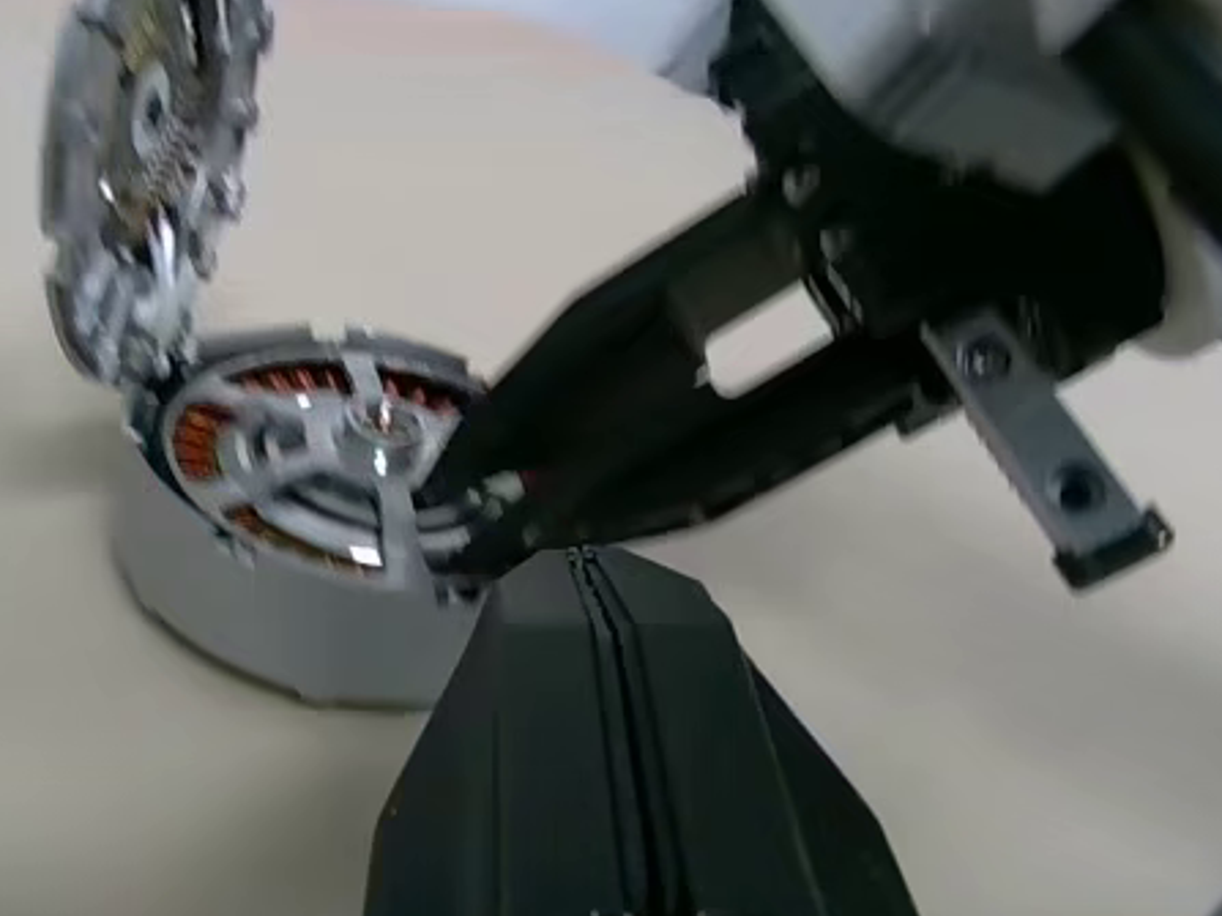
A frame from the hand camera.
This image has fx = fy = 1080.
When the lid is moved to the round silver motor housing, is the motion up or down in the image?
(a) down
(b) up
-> (a)
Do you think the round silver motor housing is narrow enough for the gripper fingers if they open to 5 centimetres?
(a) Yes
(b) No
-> (b)
